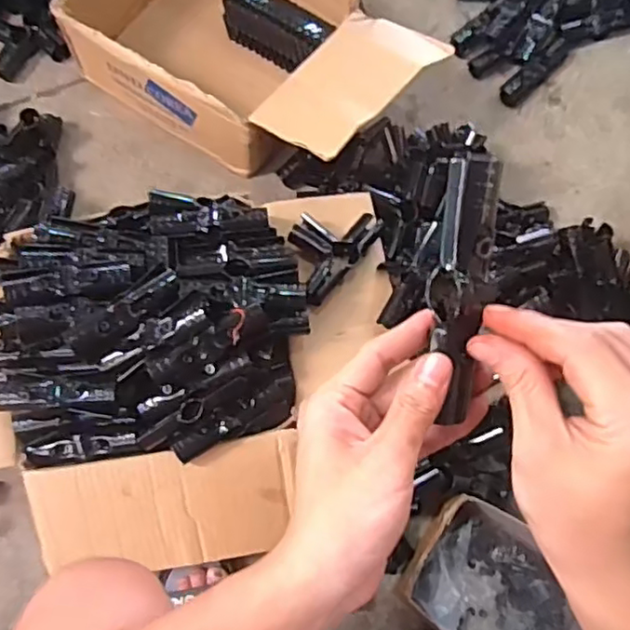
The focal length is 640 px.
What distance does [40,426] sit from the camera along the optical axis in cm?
68.0

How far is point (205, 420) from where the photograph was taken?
66.3 cm

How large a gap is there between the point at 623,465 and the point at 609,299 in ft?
2.136

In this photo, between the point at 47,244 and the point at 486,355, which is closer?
the point at 486,355

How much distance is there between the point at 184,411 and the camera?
657 mm

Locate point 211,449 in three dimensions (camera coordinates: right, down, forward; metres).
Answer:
(-0.112, 0.147, 0.675)

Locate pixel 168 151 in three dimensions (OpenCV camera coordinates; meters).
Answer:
(-0.215, -0.235, 0.952)

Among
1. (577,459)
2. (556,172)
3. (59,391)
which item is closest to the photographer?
(577,459)

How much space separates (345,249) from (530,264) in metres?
0.227

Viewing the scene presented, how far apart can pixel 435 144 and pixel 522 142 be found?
0.181 meters

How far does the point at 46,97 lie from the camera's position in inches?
39.27

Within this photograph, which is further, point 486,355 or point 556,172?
point 556,172

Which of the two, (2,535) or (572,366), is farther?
(2,535)

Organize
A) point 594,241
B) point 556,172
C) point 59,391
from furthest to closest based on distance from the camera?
1. point 556,172
2. point 594,241
3. point 59,391

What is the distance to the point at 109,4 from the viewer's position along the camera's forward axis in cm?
96.1

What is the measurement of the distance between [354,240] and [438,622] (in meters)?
0.431

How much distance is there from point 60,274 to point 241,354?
8.21 inches

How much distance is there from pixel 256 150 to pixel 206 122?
0.079 m

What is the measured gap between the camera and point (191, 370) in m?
0.648

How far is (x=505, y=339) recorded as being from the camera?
306mm

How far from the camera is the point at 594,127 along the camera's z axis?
3.279 feet

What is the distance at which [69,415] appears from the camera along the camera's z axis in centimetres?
68.6

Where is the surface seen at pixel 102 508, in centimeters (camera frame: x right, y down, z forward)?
(-23.1, 21.2, 66.7)
